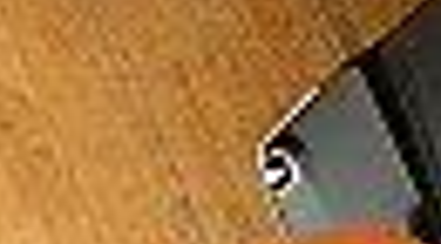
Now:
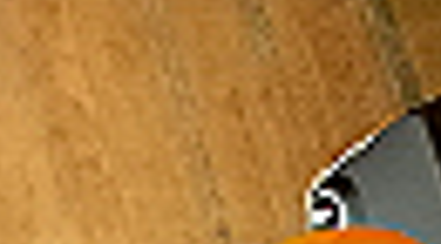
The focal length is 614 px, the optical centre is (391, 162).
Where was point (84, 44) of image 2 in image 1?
[18, 32]
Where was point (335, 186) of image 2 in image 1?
[285, 145]
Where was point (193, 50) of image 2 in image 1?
[130, 26]
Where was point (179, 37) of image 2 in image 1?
[114, 14]
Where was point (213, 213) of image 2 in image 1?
[172, 187]
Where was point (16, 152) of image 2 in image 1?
out of view
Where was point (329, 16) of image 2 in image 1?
out of view
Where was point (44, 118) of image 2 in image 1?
out of view
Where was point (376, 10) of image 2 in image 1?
out of view
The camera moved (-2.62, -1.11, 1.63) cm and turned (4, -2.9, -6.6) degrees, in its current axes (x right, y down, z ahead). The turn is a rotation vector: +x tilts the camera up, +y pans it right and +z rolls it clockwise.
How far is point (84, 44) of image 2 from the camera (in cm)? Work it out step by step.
In image 1: (18, 32)
Lens distortion: small
Corrected for the turn = (18, 32) rotated by (-4, 2.9, 6.6) degrees = (78, 41)
Parallax in x = 78 - 84 = -6 px, too small to triangulate
Estimated depth ≈ 165.4 cm
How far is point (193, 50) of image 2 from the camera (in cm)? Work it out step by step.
In image 1: (130, 26)
Lens distortion: small
Corrected for the turn = (130, 26) rotated by (-4, 2.9, 6.6) degrees = (184, 46)
Parallax in x = 184 - 193 = -9 px, too small to triangulate
Estimated depth ≈ 137.5 cm
